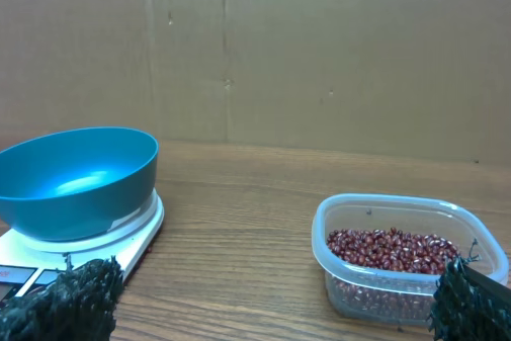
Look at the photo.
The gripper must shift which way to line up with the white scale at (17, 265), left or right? left
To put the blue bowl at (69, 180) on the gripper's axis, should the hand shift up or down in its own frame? down
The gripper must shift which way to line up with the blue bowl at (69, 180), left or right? left
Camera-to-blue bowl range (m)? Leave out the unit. 0.403
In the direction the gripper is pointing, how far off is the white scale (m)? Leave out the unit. 0.167
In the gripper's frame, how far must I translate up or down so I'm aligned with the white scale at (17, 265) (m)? 0.152 down
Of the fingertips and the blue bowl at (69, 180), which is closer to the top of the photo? the blue bowl at (69, 180)
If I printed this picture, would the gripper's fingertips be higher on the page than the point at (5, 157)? no
